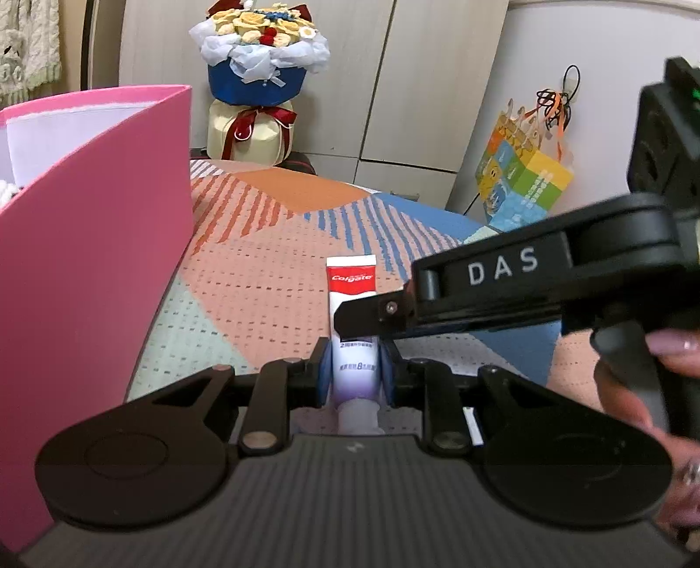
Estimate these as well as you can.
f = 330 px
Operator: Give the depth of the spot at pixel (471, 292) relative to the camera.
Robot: ~8.8 centimeters
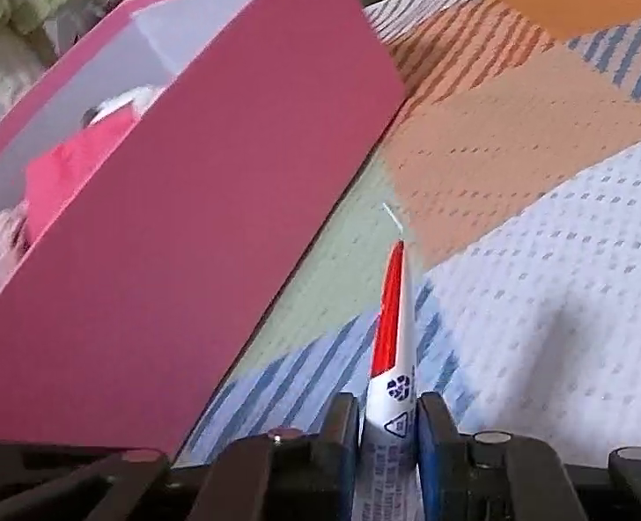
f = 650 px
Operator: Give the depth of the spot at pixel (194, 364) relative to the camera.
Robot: ~27.9 centimeters
